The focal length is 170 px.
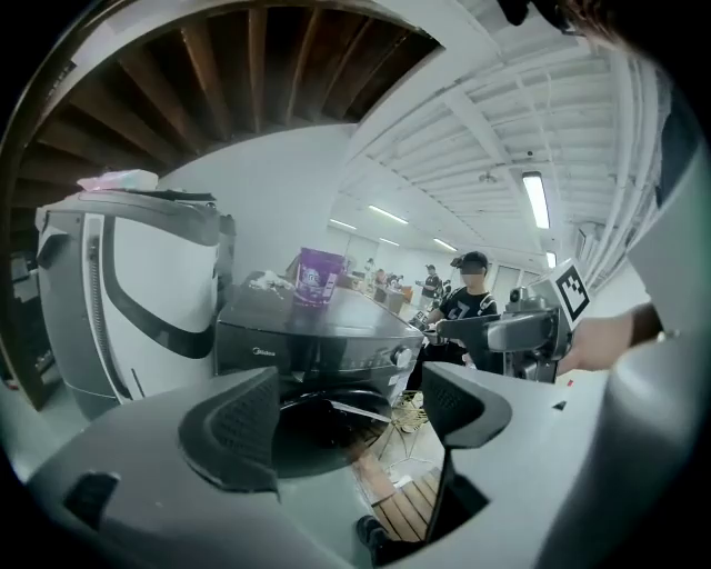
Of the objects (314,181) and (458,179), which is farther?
(458,179)

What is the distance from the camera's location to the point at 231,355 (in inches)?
11.43

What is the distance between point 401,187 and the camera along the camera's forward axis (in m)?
2.836

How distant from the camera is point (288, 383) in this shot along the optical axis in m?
0.344

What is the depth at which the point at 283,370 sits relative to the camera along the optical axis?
1.095 feet

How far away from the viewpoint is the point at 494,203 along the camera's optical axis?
2103 mm

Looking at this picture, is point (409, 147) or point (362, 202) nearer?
point (409, 147)

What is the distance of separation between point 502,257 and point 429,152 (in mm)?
4448

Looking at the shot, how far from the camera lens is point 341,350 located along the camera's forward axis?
380 millimetres

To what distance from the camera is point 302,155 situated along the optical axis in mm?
1346

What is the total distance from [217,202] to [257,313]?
57.73 inches

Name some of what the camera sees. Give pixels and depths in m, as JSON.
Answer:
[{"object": "knob", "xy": [403, 357], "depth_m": 0.462}]

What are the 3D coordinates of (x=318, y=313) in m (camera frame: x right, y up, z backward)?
(-0.093, -0.079, -0.469)

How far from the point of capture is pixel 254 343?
302 mm

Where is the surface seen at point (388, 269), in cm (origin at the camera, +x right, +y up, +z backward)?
(128.4, 58.6, -567.0)

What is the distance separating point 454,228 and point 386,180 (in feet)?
7.840

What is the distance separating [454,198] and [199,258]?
11.525ft

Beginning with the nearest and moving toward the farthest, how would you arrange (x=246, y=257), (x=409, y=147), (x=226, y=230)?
1. (x=226, y=230)
2. (x=246, y=257)
3. (x=409, y=147)
